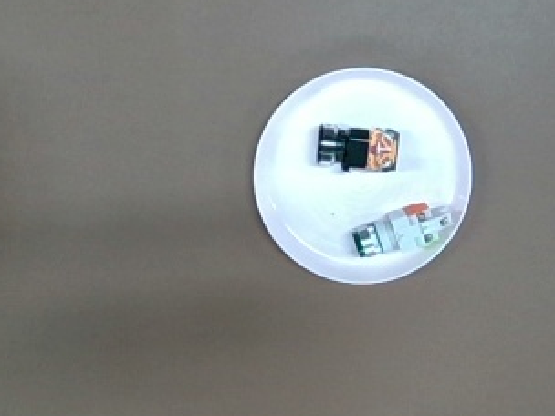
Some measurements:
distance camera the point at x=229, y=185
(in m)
0.626 m

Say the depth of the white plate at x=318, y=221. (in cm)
62.0 cm

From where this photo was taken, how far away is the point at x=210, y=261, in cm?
63.7 cm

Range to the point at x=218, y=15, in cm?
60.3 cm

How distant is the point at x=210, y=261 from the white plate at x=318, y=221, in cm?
10.3 cm

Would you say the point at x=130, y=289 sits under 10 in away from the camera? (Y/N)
N

